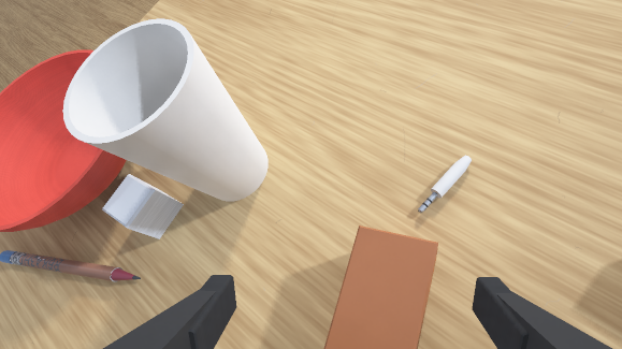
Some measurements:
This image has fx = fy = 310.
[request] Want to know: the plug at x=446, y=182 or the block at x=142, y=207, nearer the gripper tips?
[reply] the plug
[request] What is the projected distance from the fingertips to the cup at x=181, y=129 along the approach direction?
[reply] 27 mm
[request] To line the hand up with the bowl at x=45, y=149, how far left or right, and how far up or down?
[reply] left 259 mm, up 41 mm
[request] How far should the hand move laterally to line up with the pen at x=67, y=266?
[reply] left 193 mm
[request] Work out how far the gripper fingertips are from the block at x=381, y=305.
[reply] 12 mm
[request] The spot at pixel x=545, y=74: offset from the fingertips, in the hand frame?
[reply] right 115 mm, up 93 mm, forward 90 mm
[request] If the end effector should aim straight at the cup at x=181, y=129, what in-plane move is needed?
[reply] left 75 mm, up 64 mm
